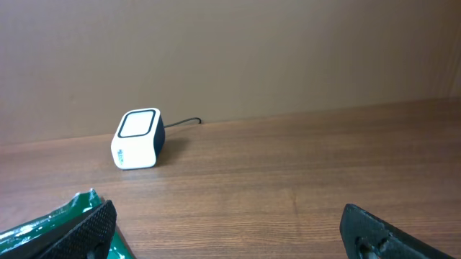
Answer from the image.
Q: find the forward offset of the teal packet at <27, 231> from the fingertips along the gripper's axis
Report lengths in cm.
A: About 16.8 centimetres.
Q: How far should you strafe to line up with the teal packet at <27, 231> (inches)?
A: 11.4 inches to the left.
